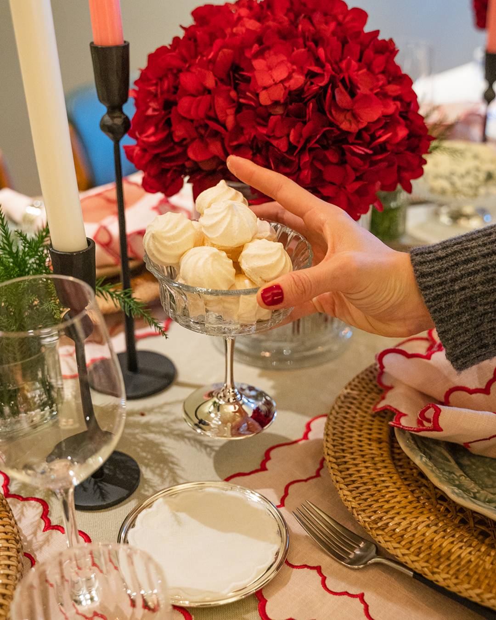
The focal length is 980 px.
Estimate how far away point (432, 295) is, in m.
0.71
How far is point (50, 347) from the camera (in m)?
0.56
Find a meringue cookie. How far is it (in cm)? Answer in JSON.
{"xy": [228, 224], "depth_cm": 66.7}
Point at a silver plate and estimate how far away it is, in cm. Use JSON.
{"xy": [250, 497], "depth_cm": 70.6}
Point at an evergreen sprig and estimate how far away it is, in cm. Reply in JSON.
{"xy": [128, 304], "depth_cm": 73.5}
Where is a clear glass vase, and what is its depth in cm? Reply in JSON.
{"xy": [390, 216], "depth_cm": 103.9}
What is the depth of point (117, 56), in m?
0.73
